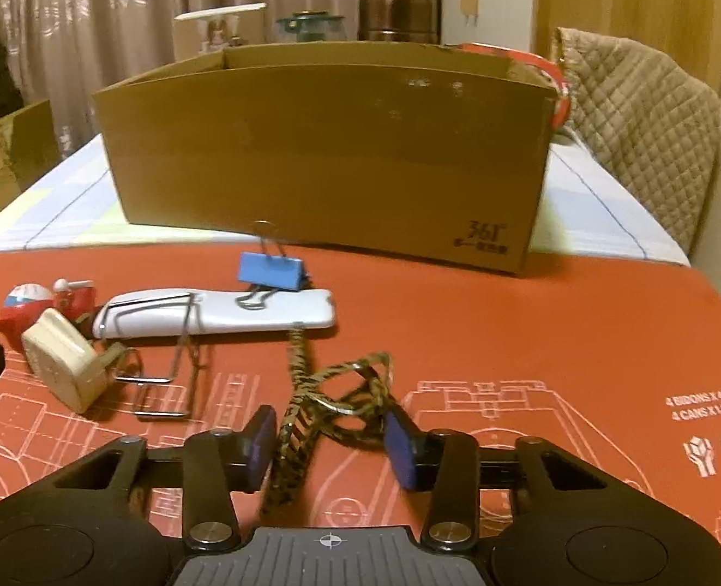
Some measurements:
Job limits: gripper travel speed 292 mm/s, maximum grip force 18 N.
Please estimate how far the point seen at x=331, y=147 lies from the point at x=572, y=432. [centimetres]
Approximately 21.4 cm.

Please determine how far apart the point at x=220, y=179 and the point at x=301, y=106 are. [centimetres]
Approximately 8.8 cm.

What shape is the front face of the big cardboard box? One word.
Rectangular

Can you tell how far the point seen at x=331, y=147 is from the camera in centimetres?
Approximately 24.6 cm.

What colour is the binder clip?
Blue with silver handles

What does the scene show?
A two-fingered gripper reaches over a red-orange surface with white line drawings, towards a patterned cord-like item. Several small things lie nearby, including a white object with a binder clip on it. Behind them are a large cardboard box and a chair with a quilted cover.

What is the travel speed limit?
The gripper travel speed limit is 292 mm/s.

